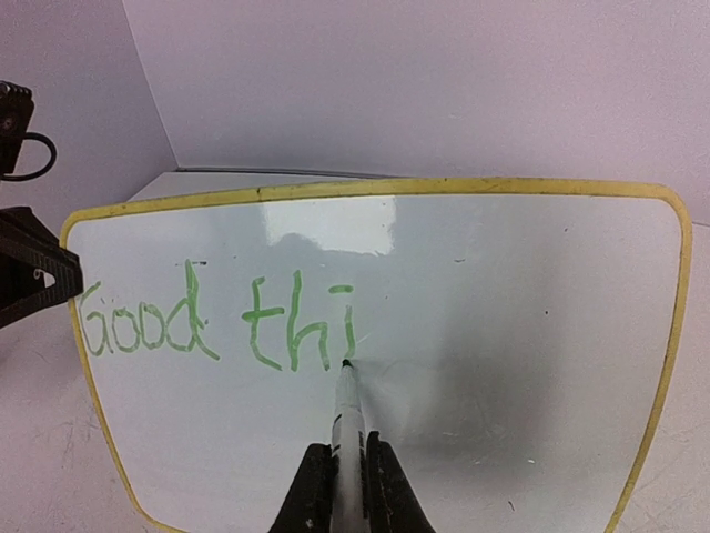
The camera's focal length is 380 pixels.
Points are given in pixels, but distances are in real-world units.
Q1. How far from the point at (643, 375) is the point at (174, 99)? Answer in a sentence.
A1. Measured in 3D, the distance from the point at (174, 99) to the point at (643, 375) is 85.0 centimetres.

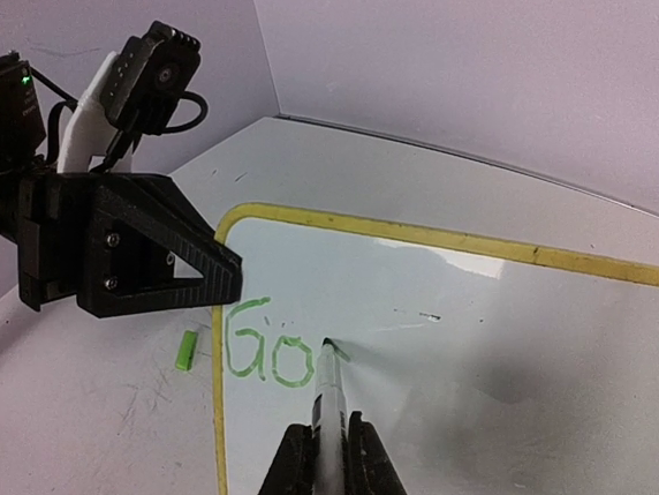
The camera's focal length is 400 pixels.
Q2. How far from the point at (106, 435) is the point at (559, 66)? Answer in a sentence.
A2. Measured in 3D, the distance from the point at (559, 66) to the point at (106, 435) is 64.1 centimetres.

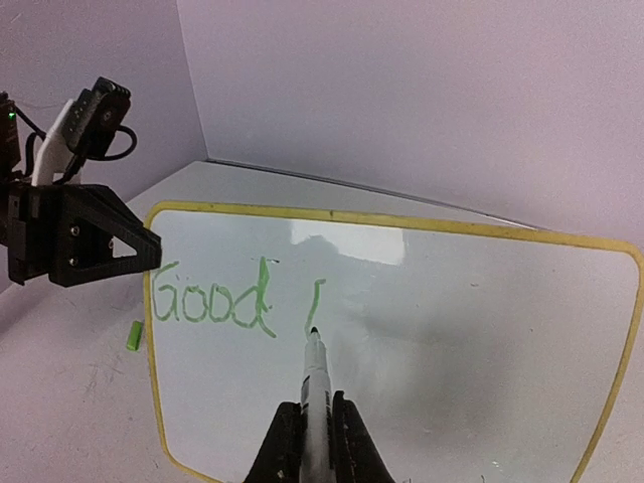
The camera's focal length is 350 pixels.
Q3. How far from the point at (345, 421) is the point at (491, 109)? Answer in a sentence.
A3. Measured in 3D, the distance from the point at (491, 109) to the point at (345, 421) is 52.2 centimetres.

